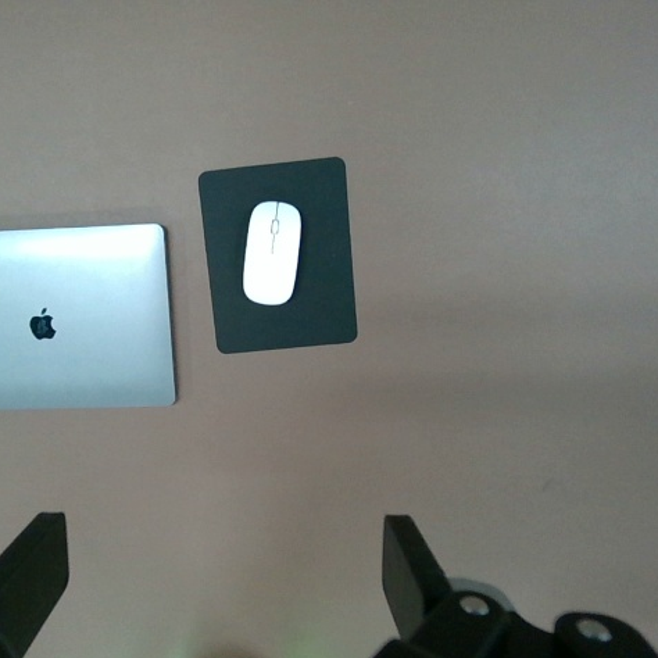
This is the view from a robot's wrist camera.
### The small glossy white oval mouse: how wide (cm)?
about 5.7 cm

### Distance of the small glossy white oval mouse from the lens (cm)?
about 59.6 cm

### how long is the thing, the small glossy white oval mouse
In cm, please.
about 11.5 cm

